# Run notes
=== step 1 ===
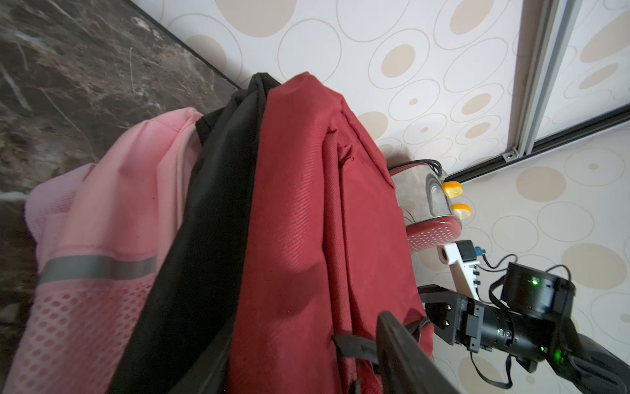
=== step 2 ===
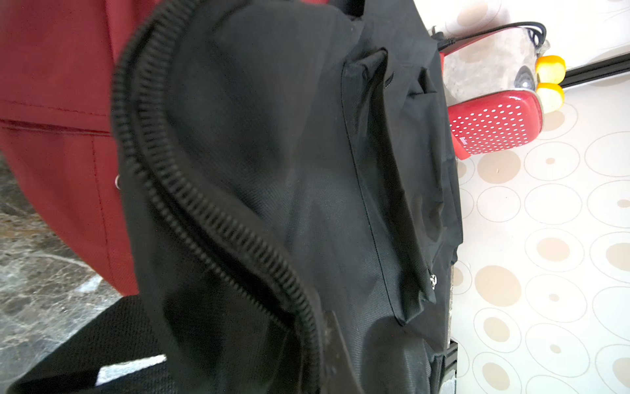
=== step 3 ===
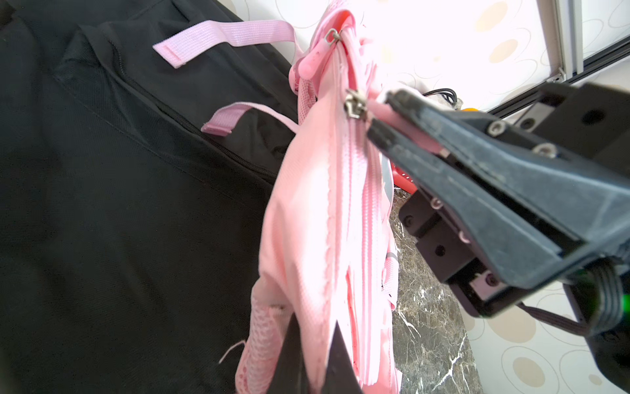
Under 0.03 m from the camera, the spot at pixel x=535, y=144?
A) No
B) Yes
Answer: A
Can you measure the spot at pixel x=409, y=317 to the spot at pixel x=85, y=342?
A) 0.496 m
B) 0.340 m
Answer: A
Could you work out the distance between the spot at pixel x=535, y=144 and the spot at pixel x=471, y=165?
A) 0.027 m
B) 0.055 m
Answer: A
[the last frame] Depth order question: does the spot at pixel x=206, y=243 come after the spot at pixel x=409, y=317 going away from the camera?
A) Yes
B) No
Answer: B
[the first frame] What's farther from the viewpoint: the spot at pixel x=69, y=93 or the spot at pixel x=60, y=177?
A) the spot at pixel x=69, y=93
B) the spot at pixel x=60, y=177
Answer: A
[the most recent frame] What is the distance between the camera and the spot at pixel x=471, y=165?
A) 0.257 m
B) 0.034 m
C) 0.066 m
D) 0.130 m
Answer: C
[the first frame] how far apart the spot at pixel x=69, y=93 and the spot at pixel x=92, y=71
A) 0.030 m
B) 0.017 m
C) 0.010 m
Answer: A
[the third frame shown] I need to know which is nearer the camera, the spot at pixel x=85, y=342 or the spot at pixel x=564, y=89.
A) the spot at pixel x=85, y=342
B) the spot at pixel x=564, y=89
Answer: B
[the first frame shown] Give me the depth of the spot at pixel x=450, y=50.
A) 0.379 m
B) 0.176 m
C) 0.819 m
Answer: A
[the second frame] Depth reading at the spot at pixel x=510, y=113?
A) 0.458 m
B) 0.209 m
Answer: A
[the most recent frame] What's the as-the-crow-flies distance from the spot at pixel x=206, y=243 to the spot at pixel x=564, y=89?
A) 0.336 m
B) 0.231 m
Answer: B
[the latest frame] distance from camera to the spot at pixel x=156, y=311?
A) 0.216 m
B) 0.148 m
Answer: B
